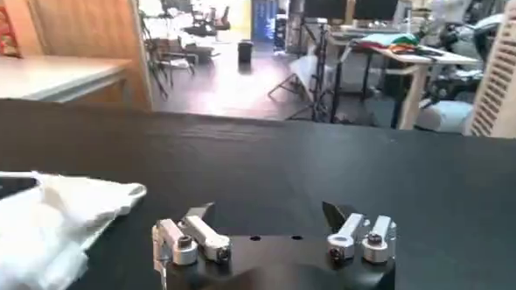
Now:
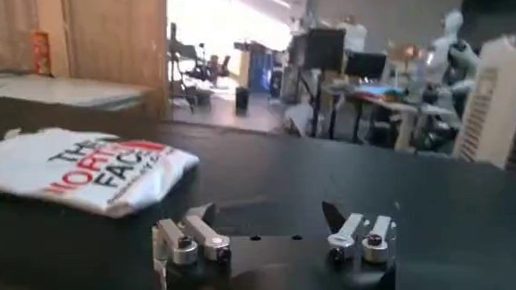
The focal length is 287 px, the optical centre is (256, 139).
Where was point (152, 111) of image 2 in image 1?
[132, 90]
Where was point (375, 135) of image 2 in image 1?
[388, 83]
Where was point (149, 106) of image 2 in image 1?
[129, 83]
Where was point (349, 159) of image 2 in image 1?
[339, 153]
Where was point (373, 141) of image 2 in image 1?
[384, 91]
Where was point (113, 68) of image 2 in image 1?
[88, 40]
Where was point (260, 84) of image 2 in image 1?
[264, 34]
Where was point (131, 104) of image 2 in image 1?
[106, 83]
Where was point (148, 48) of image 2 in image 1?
[121, 14]
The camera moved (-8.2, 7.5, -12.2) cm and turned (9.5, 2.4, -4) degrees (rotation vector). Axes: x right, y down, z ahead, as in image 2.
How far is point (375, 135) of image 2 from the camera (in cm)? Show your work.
Match in image 1: (388, 83)
Lens distortion: small
With the camera's turn undone = (388, 83) rotated by (-9.5, -2.4, 4) degrees = (374, 140)
Shift in y = 140 − 135 = 5 px, too small to triangulate
Estimated depth ≈ 400.6 cm
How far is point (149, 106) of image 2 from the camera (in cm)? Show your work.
Match in image 1: (129, 83)
Lens distortion: small
With the camera's turn undone = (129, 83) rotated by (-9.5, -2.4, 4) degrees = (120, 122)
Shift in x = 120 − 149 = -29 px
Pixels from centre = 120 − 256 = -136 px
Depth = (focal length × move right − pixels from centre × move ahead) ÷ shift = (287 × (-8.2) − (-136) × (-12.2)) ÷ (-29) = (-2353.4 − 1659.2) ÷ (-29) = -4012.6 ÷ (-29) = 138.4 cm
